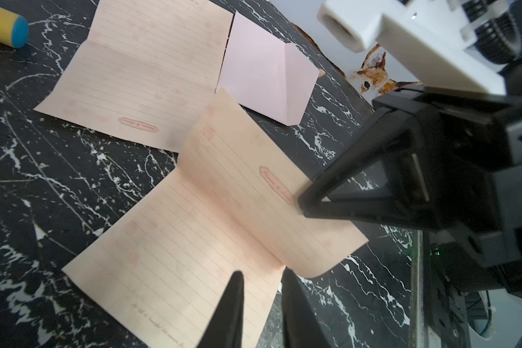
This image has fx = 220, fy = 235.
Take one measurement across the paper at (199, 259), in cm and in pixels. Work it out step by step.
Actual span ≈ 14.6 cm
Opposite edges: (130, 330), (293, 165)
Apparent span = √((293 - 130)² + (330 - 165)²) = 232 px
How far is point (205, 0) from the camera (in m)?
0.284
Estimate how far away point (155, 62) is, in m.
0.256
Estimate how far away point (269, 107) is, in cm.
32.4
